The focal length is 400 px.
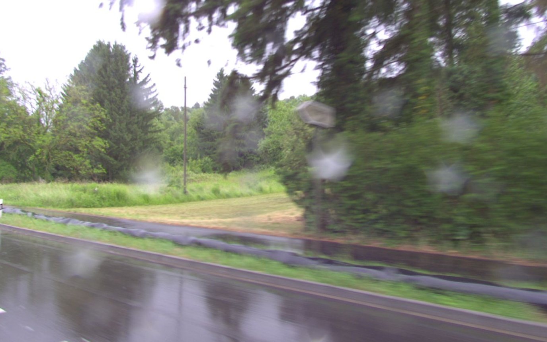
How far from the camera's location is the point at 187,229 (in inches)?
483

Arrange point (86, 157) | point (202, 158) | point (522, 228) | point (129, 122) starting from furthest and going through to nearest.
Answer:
point (202, 158) > point (129, 122) > point (86, 157) > point (522, 228)

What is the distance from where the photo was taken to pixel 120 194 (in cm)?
2819

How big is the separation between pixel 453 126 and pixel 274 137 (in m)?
52.9

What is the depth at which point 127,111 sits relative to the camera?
56.3 m

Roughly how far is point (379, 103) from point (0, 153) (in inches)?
1832

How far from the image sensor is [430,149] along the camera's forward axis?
29.0 feet

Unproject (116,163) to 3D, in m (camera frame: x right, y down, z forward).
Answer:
(-21.41, -0.93, 52.93)

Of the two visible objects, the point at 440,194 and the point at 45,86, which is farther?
the point at 45,86

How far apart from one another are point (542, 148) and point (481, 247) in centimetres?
218

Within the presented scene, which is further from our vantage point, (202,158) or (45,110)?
(202,158)

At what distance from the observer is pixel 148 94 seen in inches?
2368

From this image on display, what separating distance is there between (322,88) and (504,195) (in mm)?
6359

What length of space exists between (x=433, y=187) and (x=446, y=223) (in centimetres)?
87

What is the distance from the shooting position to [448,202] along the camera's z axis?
856cm

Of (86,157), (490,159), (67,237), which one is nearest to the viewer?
(490,159)

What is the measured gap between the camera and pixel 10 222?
14.0m

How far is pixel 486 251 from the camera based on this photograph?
26.8ft

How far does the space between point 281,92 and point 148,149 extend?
4997cm

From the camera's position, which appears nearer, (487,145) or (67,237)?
(487,145)

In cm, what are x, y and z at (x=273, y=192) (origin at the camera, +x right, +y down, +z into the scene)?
(-4, 246, 4800)

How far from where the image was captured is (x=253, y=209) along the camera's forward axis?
84.4 feet

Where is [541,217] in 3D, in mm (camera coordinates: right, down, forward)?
(5092, 863, 7906)
